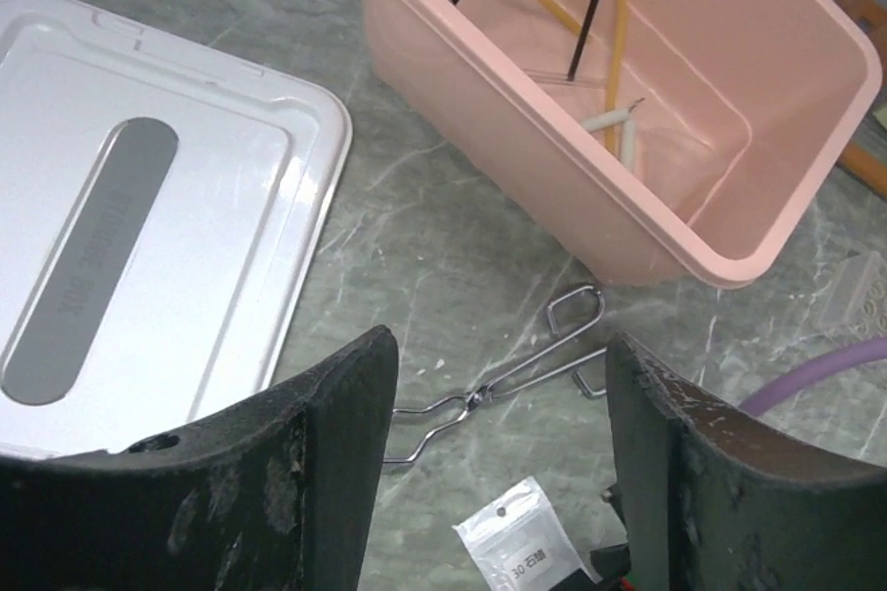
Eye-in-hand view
Input: Is the pink bin at [750, 66] positioned on the right or on the left of the small white packet, as seen in the image?
Output: right
Input: With respect to the picture, does the small white packet head down or up to reach the pink bin at [750, 66]?
Output: up
Input: Does a forward move of 0.044 meters take the gripper's fingertips past the small white packet? Write 1 for yes and 0 for no.
Output: 1
